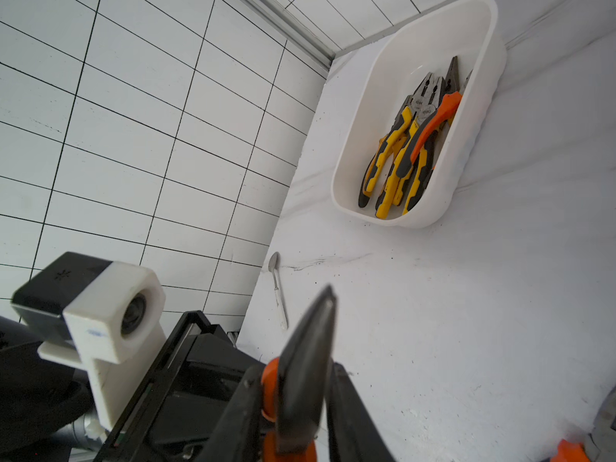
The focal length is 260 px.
What is the distance between the point at (425, 123) and the small spoon located at (277, 288), measured point to point?
1: 40.0 centimeters
2: 80.1 centimeters
3: 160.5 centimeters
4: 321.7 centimeters
1
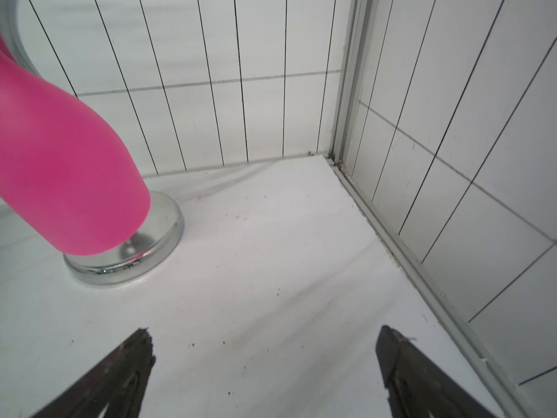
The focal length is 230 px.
What is the distance between the point at (232, 79) and the chrome stand located at (158, 246), measured point to point?
1: 15.0 centimeters
2: 28.6 centimeters
2
